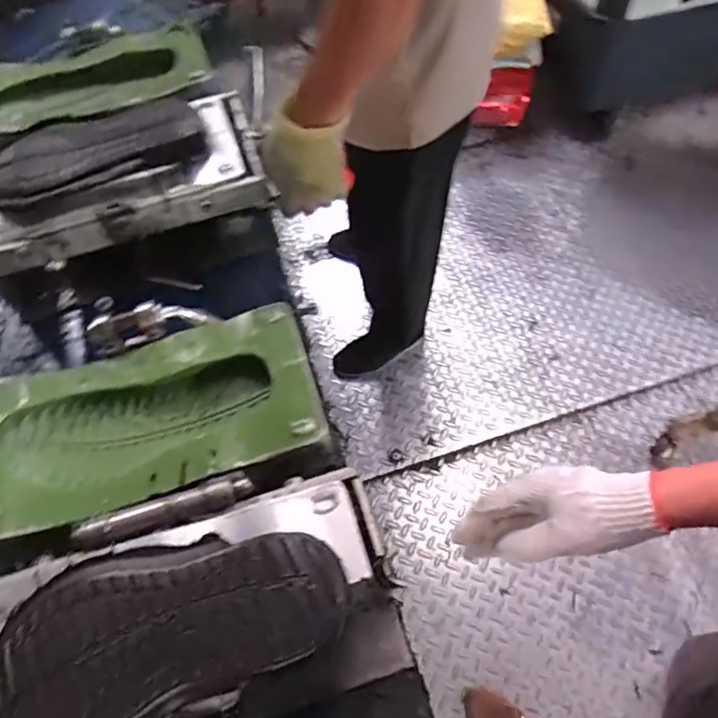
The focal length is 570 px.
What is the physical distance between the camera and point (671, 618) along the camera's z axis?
1158 mm

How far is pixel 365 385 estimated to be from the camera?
143.5 cm

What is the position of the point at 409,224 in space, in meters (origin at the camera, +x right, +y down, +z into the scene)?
(0.095, -0.253, 1.072)

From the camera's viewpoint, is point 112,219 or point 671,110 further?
point 671,110

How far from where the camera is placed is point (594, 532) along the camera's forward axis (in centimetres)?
40.0

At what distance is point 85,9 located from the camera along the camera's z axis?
4.159 ft

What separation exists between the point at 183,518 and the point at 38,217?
44.8 cm

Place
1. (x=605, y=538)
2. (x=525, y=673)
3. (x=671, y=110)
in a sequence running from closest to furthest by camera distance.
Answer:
1. (x=605, y=538)
2. (x=525, y=673)
3. (x=671, y=110)

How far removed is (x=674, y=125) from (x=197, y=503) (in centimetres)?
204.5

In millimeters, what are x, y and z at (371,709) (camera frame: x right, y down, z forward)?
(12, 345, 566)

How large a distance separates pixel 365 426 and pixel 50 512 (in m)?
0.90

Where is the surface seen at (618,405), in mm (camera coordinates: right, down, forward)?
(619, 112, 1377)

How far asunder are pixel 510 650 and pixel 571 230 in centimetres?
111.8

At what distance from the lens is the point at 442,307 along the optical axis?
1.55 m

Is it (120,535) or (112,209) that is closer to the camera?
(120,535)

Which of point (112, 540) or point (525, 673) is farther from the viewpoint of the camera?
point (525, 673)

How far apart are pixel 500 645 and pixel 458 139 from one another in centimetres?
96.4

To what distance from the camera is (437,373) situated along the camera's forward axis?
1445 millimetres

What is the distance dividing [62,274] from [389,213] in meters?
0.56

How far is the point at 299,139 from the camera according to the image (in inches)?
25.84

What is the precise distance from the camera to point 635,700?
110.7 centimetres

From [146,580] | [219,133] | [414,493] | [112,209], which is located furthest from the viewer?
[414,493]

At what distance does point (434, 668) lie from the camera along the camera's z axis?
1134 mm
